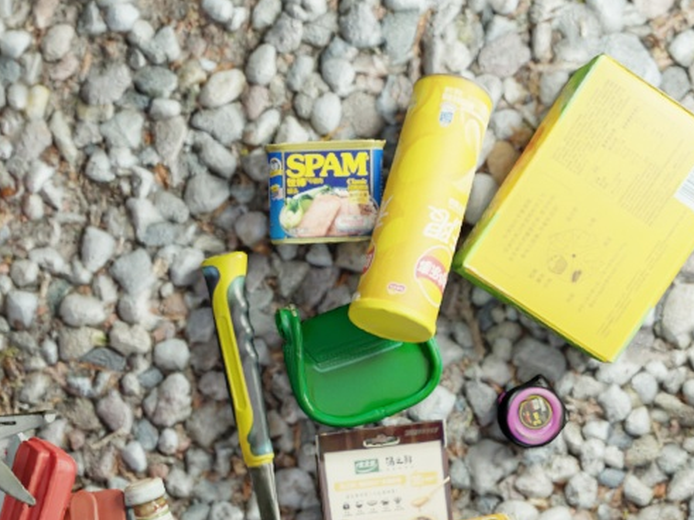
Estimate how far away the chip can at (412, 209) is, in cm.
106.4
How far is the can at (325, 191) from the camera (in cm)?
110.1
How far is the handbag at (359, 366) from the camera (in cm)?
111.2
